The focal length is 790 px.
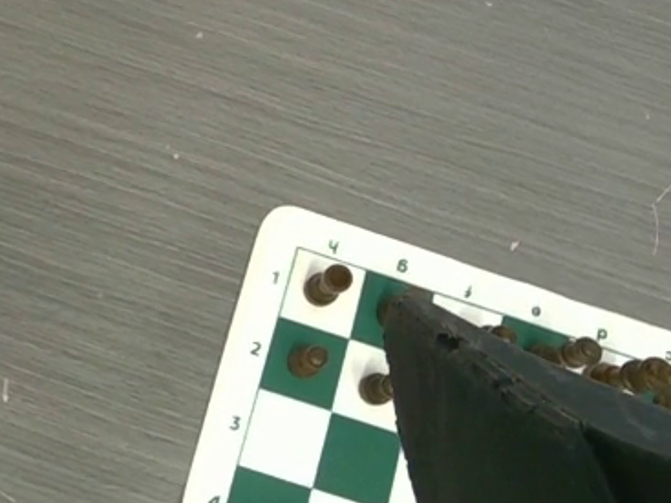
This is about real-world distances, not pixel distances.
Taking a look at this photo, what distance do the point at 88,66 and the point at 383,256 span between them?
0.182 meters

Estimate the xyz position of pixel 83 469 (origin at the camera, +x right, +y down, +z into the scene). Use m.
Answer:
(-0.115, 0.100, 0.350)

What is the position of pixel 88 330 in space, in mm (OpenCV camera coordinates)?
(-118, 38, 365)

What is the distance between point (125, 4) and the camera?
411mm

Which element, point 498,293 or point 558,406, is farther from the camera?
point 498,293

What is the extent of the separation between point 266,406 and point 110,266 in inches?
3.97

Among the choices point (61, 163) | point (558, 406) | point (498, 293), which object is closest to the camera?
point (558, 406)

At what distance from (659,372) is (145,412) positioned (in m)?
0.239

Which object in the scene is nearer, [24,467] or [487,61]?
[24,467]

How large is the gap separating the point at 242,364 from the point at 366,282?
0.077 metres

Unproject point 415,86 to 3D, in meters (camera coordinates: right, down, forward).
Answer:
(0.042, -0.091, 0.451)

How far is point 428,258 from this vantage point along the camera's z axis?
42.7cm

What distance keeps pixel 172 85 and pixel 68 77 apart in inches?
2.17

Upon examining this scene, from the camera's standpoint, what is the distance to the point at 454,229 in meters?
0.437

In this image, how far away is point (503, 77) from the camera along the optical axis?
46.9cm

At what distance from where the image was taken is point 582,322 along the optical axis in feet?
1.457

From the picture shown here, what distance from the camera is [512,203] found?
45.1 cm

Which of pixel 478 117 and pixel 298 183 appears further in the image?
pixel 478 117

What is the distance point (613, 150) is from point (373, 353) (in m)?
0.185

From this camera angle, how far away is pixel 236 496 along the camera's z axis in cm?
36.8

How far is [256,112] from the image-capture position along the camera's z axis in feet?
1.374

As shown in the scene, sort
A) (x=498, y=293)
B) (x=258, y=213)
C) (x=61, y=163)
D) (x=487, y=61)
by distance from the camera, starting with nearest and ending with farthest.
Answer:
(x=61, y=163) < (x=258, y=213) < (x=498, y=293) < (x=487, y=61)

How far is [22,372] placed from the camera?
1.152 ft
